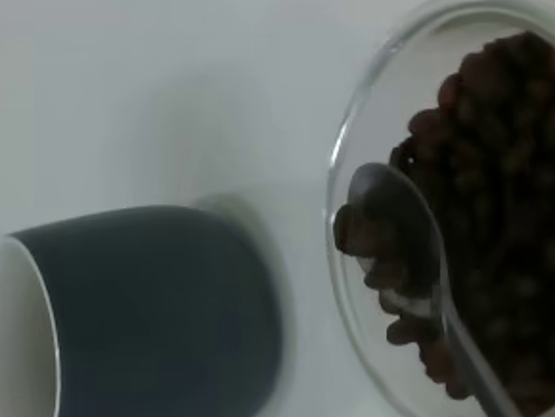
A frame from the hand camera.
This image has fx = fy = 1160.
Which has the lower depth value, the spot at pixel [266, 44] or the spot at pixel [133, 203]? The spot at pixel [266, 44].
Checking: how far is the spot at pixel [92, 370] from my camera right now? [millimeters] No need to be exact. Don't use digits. Three hundred sixty-eight millimetres.
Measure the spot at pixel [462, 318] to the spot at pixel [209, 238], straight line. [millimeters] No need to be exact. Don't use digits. One hundred seventy-seven millimetres.
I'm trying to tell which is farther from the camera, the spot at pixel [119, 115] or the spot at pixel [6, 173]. The spot at pixel [6, 173].
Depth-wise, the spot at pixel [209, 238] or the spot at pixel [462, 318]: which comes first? The spot at pixel [462, 318].
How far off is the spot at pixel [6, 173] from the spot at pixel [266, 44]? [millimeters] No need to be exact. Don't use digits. Two hundred fifty-two millimetres.
